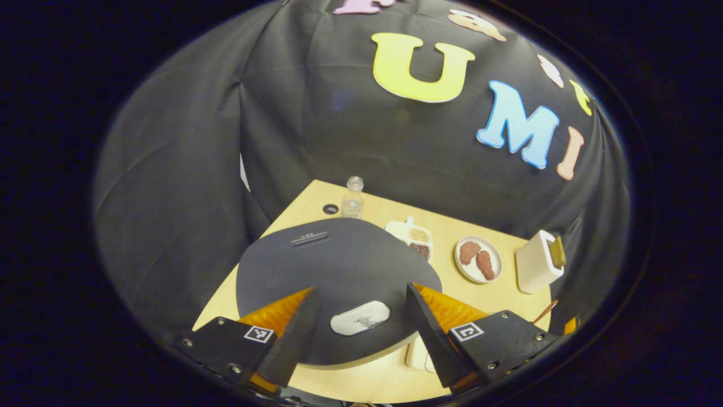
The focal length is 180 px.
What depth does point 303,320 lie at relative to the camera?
3.71 inches

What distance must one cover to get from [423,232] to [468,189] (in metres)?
0.289

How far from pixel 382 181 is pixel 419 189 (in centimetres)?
15.7

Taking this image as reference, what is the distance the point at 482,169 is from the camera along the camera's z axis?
22.64 inches

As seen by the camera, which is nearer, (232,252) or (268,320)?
(268,320)

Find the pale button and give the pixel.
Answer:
(360, 317)

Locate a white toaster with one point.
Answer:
(539, 261)

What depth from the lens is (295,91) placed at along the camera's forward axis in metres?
0.511

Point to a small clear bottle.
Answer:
(352, 197)

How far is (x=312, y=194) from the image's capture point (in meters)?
0.716

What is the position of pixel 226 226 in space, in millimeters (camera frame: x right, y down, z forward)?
(-658, 100, 691)

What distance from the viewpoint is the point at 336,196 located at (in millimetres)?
724

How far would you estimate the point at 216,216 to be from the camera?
623 mm

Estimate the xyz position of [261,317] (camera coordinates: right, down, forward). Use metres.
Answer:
(-0.065, 0.080, 0.082)

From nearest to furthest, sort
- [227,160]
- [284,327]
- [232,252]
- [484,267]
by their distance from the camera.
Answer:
1. [284,327]
2. [484,267]
3. [227,160]
4. [232,252]

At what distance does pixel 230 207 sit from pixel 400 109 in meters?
0.858

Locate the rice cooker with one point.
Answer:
(333, 282)

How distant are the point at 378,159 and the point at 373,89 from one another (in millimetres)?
299

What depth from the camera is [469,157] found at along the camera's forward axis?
0.563 meters

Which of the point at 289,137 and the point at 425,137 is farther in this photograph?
the point at 289,137

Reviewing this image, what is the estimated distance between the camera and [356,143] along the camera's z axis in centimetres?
62.1

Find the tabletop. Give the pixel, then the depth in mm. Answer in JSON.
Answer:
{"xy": [502, 294], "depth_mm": 401}
